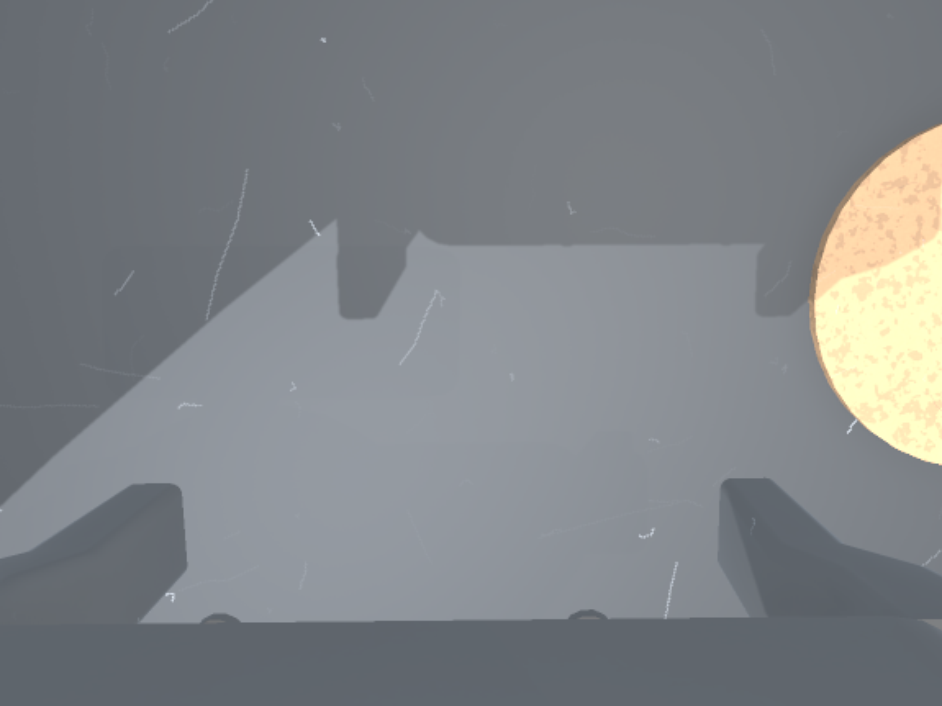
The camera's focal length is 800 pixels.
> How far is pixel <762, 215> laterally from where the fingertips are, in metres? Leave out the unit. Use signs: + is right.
+0.07
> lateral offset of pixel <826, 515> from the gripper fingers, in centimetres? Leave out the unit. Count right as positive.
+9
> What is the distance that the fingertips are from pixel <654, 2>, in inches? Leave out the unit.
5
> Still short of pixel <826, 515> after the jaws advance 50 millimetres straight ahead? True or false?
True
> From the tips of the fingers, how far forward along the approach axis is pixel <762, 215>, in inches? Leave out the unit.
3
